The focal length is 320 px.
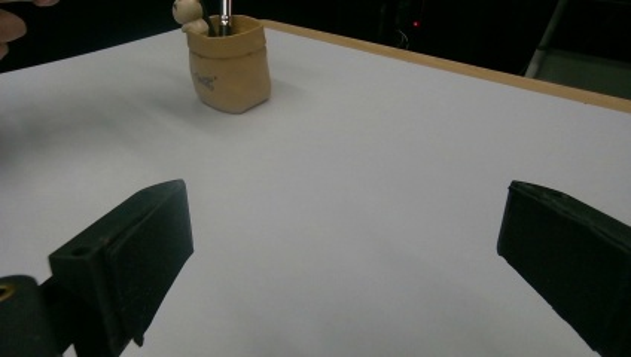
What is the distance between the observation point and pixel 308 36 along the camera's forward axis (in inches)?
23.00

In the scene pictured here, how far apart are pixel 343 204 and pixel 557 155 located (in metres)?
0.192

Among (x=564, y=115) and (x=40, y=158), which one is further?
(x=564, y=115)

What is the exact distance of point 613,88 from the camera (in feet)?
4.270

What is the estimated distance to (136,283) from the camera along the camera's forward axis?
0.215 ft

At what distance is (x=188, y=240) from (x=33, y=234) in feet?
0.638

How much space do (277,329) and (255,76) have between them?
241 mm

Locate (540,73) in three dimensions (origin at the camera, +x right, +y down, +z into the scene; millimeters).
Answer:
(1003, -464, 1425)

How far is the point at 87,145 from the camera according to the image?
0.292 meters

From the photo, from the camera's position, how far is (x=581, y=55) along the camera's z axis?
1315mm

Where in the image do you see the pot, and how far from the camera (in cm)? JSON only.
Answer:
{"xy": [226, 63], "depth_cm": 29.8}

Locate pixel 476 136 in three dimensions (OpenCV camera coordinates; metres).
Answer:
(0.147, -0.038, 0.294)

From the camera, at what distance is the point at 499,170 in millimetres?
255

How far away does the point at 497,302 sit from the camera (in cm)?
17.0

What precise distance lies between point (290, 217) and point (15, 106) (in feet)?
1.174

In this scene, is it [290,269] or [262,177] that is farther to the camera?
[262,177]

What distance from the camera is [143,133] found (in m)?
0.305

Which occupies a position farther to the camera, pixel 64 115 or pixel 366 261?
pixel 64 115
